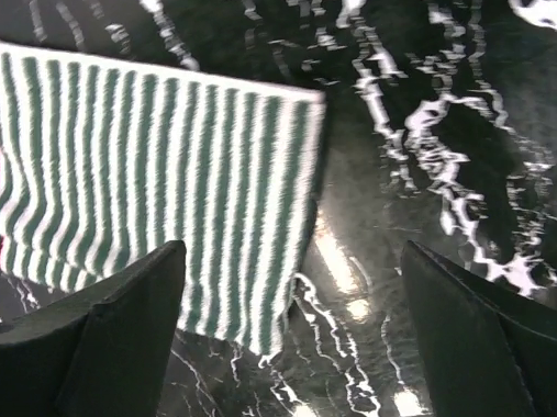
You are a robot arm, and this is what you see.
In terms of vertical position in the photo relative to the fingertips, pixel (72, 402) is further down.
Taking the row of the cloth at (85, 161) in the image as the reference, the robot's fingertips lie below it.
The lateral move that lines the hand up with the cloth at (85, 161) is 156 mm left.
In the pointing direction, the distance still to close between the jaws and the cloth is 144 mm.
